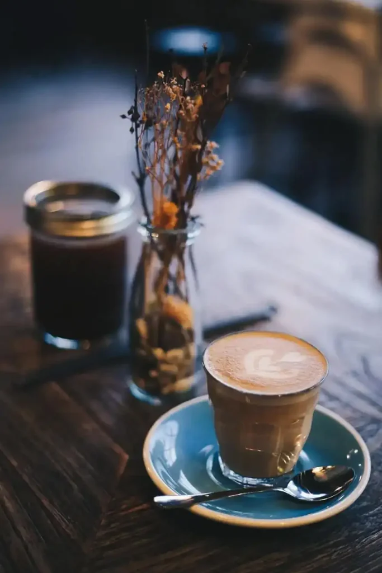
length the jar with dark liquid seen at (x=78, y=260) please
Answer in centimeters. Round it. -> Measured along its longest side, the jar with dark liquid seen at (x=78, y=260) is about 14 cm.
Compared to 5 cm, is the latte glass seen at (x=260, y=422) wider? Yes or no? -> Yes.
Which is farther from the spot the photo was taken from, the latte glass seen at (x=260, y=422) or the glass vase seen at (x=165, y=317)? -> Of the latte glass seen at (x=260, y=422) and the glass vase seen at (x=165, y=317), the one sitting further away is the glass vase.
